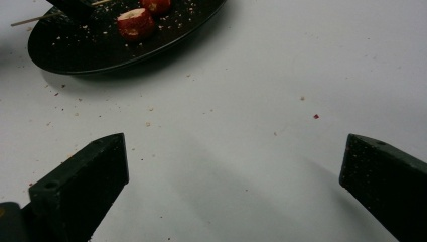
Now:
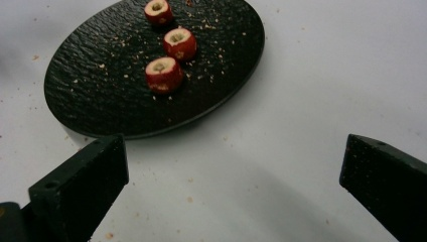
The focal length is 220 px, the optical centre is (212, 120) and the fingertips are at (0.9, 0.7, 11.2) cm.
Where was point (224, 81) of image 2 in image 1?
[189, 25]
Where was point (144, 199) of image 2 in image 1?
[108, 127]
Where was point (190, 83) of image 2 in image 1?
[161, 32]
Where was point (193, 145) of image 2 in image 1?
[159, 83]
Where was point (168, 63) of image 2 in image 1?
[139, 11]
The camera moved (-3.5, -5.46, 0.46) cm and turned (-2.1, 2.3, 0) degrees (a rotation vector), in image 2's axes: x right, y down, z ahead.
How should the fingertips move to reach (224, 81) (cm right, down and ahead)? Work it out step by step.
Match in image 1: (189, 25)
Lens distortion: small
Corrected for the turn = (189, 25) rotated by (2.1, -2.3, 0) degrees = (180, 15)
Disparity in y = 15 - 81 = -66 px
Pixels from centre = 15 - 120 = -105 px
Depth = (focal length · move down - pixels from centre · move ahead) / disparity = (220 · (-5.46) - (-105) · 0.46) / (-66) = (-1201.2 - (-48.3)) / (-66) = -1152.9 / (-66) = 17.5 cm
Right of the camera = (x - centre x) · depth / focal length = (224 - 212) · 17.5 / 220 = 1.0 cm
Down from the camera = (y - centre y) · depth / focal length = (81 - 120) · 17.5 / 220 = -3.1 cm
Offset = (right, down, depth) - fingertips = (1.0, -3.1, 17.5) - (0.9, 0.7, 11.2) = (0.1, -3.8, 6.3) cm
Between the fingers? no
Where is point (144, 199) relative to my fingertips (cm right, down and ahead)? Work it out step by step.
Match in image 1: (108, 127)
Lens distortion: small
Corrected for the turn = (108, 127) rotated by (2.1, -2.3, 0) degrees = (97, 119)
Disparity in y = 119 - 199 = -80 px
Pixels from centre = 119 - 120 = -1 px
Depth = (focal length · move down - pixels from centre · move ahead) / disparity = (220 · (-5.46) - (-1) · 0.46) / (-80) = (-1201.2 - (-0.46)) / (-80) = -1200.74 / (-80) = 15.0 cm
Right of the camera = (x - centre x) · depth / focal length = (144 - 212) · 15.0 / 220 = -4.6 cm
Down from the camera = (y - centre y) · depth / focal length = (199 - 120) · 15.0 / 220 = 5.4 cm
Offset = (right, down, depth) - fingertips = (-4.6, 5.4, 15.0) - (0.9, 0.7, 11.2) = (-5.5, 4.7, 3.8) cm
Between the fingers? no
